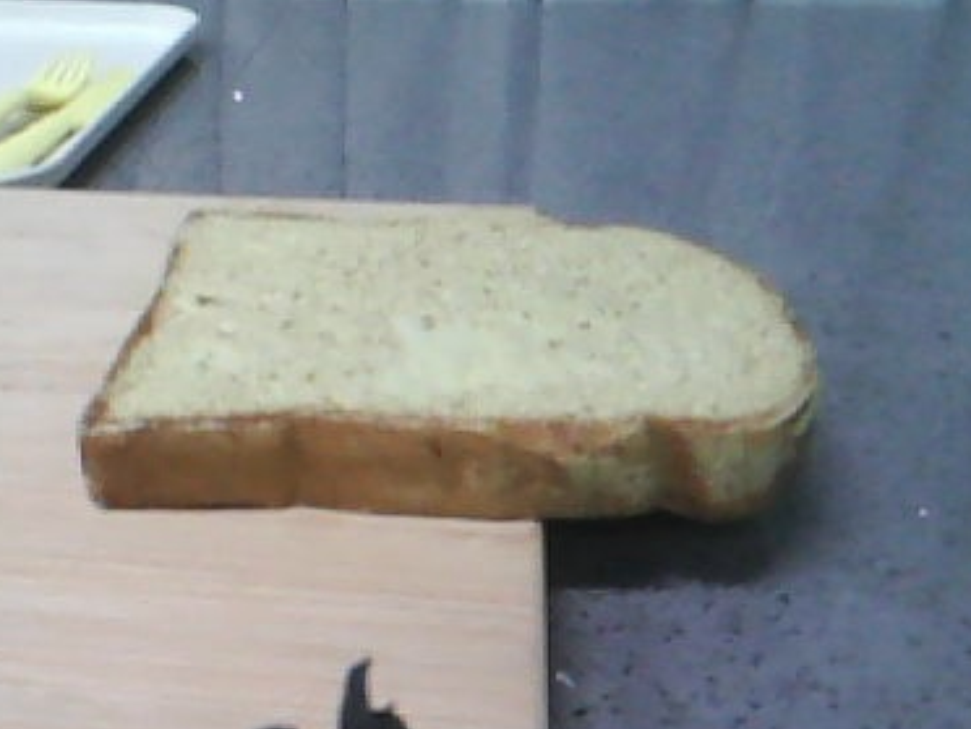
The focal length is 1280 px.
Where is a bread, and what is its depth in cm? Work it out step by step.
Position in the image: (452, 361)
Opposite edges: (121, 352), (815, 374)
Size in pixels = √((815 − 121)² + (374 − 352)²) = 694 px
Actual size ≈ 14.0 cm
Distance from the camera = focal length × actual size / size in pixels = 1280 × 14.0 / 694 = 25.8 cm
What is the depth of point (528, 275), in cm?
30.0
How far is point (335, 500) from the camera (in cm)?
24.9
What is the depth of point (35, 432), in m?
0.28
